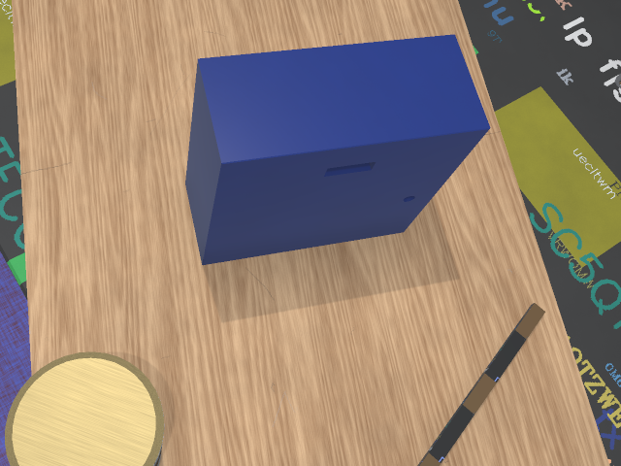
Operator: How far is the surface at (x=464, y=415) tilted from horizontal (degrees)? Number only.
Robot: 1
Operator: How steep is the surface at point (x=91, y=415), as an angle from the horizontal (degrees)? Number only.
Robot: 0
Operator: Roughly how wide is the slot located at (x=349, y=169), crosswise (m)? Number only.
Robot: 0.010
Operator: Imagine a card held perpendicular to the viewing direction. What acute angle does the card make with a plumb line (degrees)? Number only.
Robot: 64
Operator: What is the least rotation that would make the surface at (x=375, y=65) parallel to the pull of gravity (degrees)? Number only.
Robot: 90
